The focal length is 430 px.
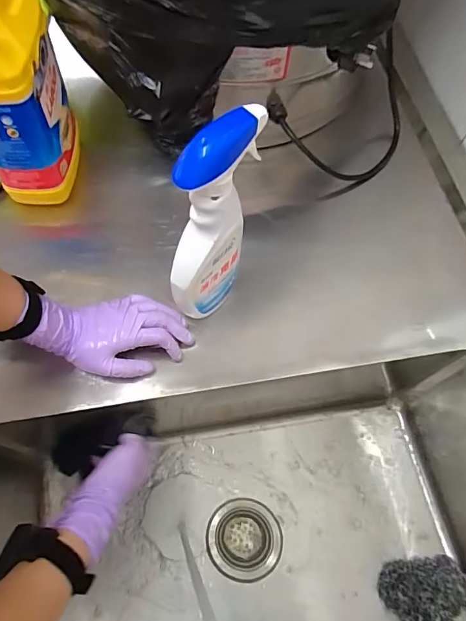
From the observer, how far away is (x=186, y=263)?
44.9cm

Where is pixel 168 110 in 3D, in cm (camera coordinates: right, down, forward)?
(-9.2, -27.4, 61.1)

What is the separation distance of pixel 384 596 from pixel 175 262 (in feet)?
1.87

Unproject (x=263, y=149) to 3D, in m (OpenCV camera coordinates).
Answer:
(0.044, -0.246, 0.694)

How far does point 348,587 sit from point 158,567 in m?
0.28

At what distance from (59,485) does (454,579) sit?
61.3 cm

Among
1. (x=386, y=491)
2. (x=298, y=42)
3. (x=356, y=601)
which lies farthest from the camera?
(x=386, y=491)

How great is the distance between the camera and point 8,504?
2.024ft

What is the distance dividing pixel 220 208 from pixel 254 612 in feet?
1.89

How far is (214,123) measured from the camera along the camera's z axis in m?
0.35

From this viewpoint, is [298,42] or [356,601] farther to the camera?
[356,601]

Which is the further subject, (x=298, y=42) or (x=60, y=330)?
(x=298, y=42)

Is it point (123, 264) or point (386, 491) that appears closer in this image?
point (123, 264)

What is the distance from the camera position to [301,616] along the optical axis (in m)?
0.61

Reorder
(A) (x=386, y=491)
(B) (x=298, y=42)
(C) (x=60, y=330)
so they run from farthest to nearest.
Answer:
(A) (x=386, y=491) > (B) (x=298, y=42) > (C) (x=60, y=330)

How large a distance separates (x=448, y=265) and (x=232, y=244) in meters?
0.32

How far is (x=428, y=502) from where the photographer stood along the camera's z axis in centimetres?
69.8

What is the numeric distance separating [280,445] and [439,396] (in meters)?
0.27

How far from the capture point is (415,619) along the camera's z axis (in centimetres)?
61.1

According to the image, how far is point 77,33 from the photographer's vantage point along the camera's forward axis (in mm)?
607

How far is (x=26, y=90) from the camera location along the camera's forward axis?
45.5 centimetres

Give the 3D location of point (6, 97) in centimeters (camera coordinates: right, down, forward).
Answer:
(-24.2, -22.5, 45.3)

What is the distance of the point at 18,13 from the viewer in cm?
46.6
